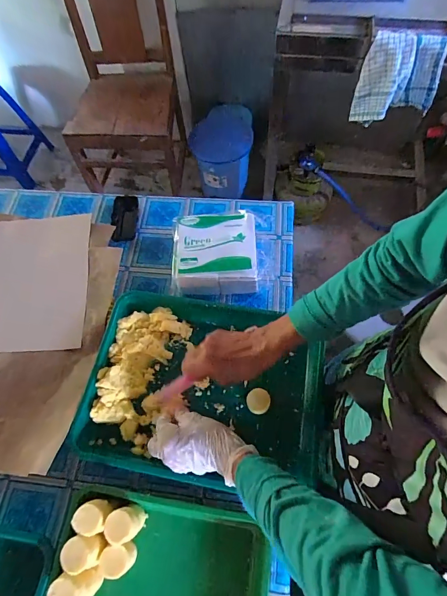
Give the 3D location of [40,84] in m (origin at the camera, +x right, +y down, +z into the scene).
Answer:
(-0.931, -1.085, 1.726)

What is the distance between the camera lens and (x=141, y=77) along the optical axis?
4.848 feet

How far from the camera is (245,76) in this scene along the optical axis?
1549 mm

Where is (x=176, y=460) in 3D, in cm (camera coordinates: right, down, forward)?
(-6.1, 21.2, 44.4)

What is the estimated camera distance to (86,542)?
42.4 centimetres

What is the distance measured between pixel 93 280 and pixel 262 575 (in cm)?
52.6

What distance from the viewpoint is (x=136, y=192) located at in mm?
1730

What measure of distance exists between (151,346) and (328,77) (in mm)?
972

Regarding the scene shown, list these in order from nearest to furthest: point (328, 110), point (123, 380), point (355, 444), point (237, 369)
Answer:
point (355, 444)
point (237, 369)
point (123, 380)
point (328, 110)

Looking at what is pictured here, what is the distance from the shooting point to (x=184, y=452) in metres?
0.443

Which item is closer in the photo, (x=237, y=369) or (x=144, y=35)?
(x=237, y=369)

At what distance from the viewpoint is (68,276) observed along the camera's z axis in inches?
24.96

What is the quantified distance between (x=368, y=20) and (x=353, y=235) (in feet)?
2.568

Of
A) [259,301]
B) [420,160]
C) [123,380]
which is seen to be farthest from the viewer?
[420,160]

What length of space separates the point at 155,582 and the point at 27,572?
0.191 metres

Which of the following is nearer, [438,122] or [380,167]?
[438,122]

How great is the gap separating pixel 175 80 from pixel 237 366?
1.493 metres

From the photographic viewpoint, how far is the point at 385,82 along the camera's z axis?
2.859ft

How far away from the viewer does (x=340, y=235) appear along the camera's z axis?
4.855 ft

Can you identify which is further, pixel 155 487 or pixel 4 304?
pixel 4 304

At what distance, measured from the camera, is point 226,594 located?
1.440 feet

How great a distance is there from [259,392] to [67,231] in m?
0.466

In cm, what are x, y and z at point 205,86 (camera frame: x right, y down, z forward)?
(-8.2, -97.7, 156.8)
